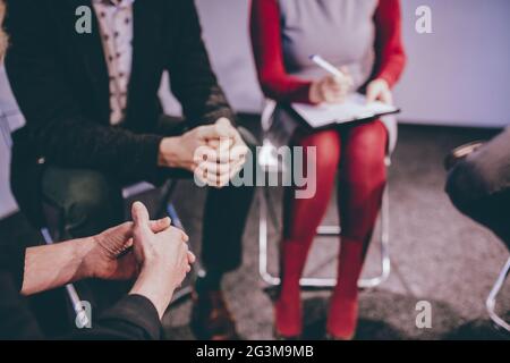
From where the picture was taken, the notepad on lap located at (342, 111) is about 5 ft away.
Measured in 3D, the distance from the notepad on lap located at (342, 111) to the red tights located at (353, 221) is 1 ft.
